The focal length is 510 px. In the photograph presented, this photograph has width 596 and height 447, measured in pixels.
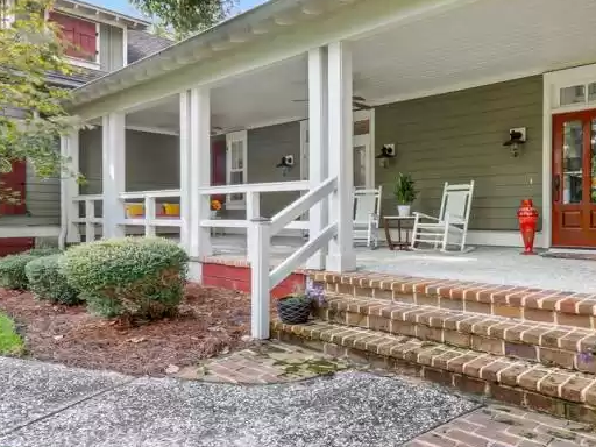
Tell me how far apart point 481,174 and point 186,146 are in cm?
382

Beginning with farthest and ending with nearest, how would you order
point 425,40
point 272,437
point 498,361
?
point 425,40 → point 498,361 → point 272,437

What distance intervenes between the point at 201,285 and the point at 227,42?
2.73 metres

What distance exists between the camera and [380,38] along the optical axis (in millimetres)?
4844

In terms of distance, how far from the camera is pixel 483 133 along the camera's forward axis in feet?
21.4

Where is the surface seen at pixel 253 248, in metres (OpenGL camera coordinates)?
(-0.34, -0.20, -4.20)

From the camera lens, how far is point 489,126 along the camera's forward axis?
6439 millimetres

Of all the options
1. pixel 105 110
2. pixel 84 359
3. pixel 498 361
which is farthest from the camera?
pixel 105 110

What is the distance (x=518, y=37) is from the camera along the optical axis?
15.7 ft

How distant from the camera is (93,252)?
14.6 ft

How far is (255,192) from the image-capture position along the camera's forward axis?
5456mm

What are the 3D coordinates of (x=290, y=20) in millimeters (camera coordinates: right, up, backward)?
(-52, 1860, -4690)

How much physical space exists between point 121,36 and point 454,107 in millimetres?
8163

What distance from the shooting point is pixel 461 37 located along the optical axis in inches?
190

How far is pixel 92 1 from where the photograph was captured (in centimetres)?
1112

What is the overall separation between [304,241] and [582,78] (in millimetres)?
4570

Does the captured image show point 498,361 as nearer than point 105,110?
Yes

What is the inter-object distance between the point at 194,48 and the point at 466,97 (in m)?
3.54

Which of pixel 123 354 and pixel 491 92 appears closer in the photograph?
pixel 123 354

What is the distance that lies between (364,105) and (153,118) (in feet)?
12.7

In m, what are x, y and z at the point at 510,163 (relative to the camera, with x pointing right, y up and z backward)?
(2.77, 0.79, -6.26)

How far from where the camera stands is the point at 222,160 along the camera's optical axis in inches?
433

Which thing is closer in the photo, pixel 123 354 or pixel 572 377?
pixel 572 377
